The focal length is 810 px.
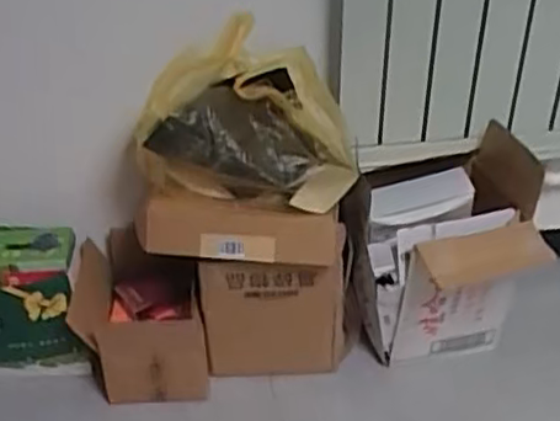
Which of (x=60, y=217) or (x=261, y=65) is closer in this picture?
(x=261, y=65)

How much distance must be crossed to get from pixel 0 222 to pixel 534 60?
1072 millimetres

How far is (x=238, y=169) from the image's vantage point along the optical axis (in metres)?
1.377

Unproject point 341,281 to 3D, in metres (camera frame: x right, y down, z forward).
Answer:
(0.113, 0.130, 1.480)

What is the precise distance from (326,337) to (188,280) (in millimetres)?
297

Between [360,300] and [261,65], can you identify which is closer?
[261,65]

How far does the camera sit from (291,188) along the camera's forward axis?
140.0 centimetres

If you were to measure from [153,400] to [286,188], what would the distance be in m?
0.507

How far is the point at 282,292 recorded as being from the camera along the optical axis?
1507mm

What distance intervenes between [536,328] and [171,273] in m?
0.772

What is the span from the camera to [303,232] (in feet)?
4.694

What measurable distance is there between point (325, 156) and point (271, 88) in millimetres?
146

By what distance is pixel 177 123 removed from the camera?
1.285 metres

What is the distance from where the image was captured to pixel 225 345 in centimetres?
161.9

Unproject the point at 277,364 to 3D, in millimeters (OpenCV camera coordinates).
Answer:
(-5, 317, 1644)

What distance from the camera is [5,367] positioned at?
159.6cm

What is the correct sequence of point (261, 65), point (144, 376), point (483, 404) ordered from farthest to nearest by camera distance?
1. point (483, 404)
2. point (144, 376)
3. point (261, 65)

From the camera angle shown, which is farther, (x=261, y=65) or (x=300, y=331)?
(x=300, y=331)

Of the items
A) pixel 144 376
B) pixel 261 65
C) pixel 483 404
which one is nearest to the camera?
pixel 261 65

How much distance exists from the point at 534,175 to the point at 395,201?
0.965ft

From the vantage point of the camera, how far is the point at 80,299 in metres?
1.539

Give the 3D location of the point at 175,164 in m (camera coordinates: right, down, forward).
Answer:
(-0.179, -0.079, 1.385)

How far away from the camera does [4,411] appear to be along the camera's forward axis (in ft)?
4.990
